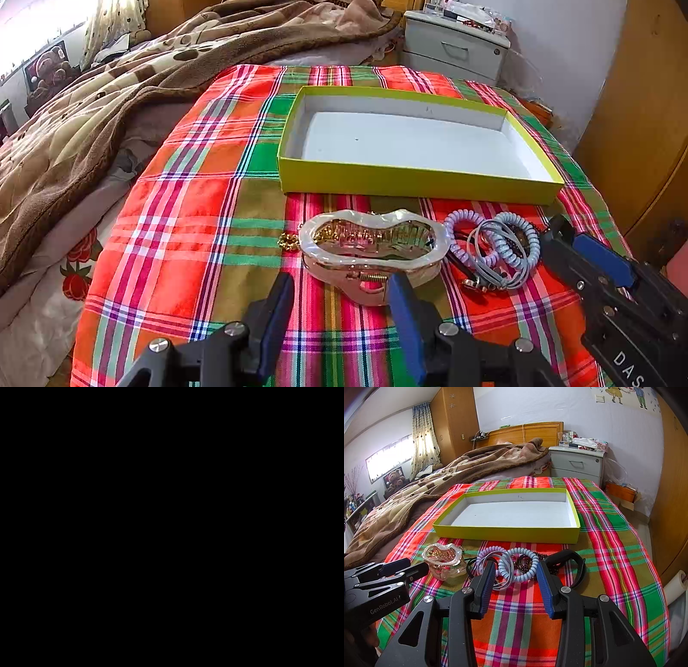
Query: what depth is point 485,443 at
(in millimeters)
Result: 1676
Query: Report the depth value at the yellow-walled box at 507,534. (in millimeters)
Result: 213
Query: How far does the camera sit from point 470,449? (in millimeters)
Result: 1756
